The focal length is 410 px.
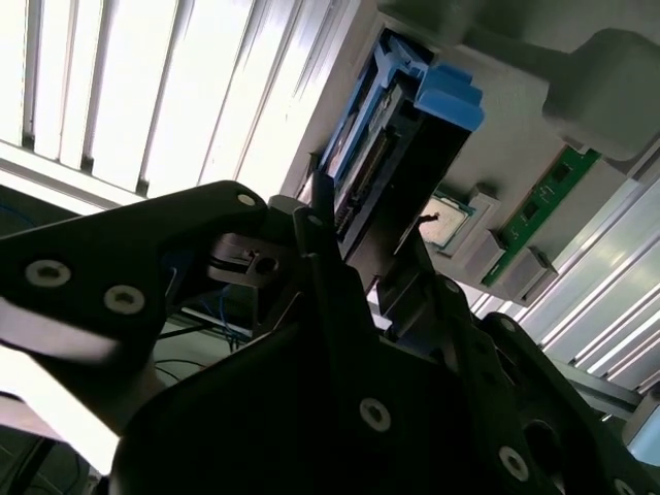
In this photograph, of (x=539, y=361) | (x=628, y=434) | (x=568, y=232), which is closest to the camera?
(x=539, y=361)

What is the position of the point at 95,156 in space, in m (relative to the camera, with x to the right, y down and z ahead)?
(-0.163, -0.062, 0.282)

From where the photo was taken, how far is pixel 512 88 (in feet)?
0.786

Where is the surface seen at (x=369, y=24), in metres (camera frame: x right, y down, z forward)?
(0.023, -0.123, 0.226)

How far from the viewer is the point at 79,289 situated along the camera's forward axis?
6.5 centimetres

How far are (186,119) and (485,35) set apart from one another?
0.185 m

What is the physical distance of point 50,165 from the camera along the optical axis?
286 mm

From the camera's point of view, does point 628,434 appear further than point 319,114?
Yes

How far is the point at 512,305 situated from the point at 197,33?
11.94 inches

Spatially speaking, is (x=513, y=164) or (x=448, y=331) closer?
(x=448, y=331)

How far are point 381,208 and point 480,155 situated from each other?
0.168 metres

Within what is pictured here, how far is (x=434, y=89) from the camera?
0.100 meters

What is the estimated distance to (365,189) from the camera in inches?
4.84

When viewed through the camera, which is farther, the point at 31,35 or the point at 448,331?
the point at 31,35

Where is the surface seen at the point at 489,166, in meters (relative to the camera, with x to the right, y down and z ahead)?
(0.105, -0.051, 0.266)

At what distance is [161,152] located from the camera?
0.914 ft

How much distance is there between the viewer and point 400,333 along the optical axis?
0.401 feet

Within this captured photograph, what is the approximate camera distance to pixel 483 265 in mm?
285

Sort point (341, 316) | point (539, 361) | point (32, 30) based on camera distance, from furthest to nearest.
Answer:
point (32, 30) → point (539, 361) → point (341, 316)

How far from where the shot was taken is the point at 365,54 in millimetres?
229

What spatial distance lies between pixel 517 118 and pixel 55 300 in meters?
0.259

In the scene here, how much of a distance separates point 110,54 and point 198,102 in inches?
2.24

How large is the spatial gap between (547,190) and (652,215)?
0.310ft
